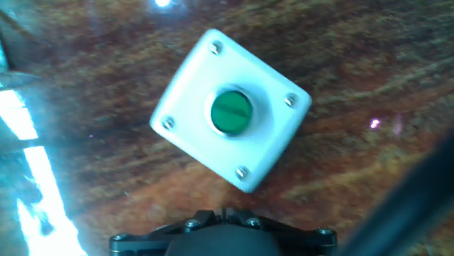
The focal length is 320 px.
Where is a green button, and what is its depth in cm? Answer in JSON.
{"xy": [232, 107], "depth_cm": 17.4}
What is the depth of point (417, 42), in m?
0.258
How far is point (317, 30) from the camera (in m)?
0.257
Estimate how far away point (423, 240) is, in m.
0.263
